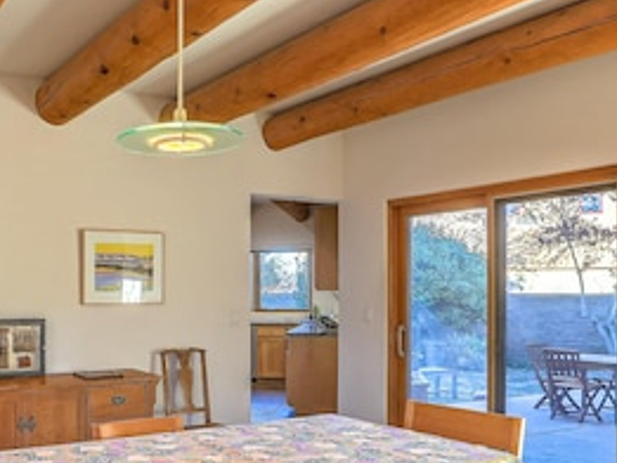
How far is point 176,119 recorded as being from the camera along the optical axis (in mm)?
2357

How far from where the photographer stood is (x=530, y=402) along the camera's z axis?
4.72 m

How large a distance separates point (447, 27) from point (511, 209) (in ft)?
6.42

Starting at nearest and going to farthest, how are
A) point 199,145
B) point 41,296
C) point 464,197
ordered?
point 199,145 → point 41,296 → point 464,197

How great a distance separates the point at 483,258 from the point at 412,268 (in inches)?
24.0

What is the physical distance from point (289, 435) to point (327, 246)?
16.0ft

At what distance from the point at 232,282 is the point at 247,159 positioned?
908 mm

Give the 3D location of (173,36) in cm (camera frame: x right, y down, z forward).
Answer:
(-59, -83, 306)

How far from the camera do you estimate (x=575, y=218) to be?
4.54 meters

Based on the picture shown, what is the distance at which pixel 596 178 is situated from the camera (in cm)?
436

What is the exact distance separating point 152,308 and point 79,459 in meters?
2.54

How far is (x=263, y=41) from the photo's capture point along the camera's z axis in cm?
394

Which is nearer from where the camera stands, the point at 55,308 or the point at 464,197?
the point at 55,308

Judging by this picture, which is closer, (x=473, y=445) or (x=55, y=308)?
(x=473, y=445)

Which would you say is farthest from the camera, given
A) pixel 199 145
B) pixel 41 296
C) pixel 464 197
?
pixel 464 197

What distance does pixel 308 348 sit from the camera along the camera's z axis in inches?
280

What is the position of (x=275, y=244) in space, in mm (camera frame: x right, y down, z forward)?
(-462, 179, 9082)

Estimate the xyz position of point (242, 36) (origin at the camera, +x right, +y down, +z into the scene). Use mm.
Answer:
(-373, -1016, 3836)

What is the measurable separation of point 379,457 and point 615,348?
2.38 metres

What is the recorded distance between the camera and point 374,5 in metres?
3.38

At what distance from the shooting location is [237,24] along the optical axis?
3635mm

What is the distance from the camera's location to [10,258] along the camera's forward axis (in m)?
4.09

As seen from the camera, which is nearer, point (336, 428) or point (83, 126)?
point (336, 428)
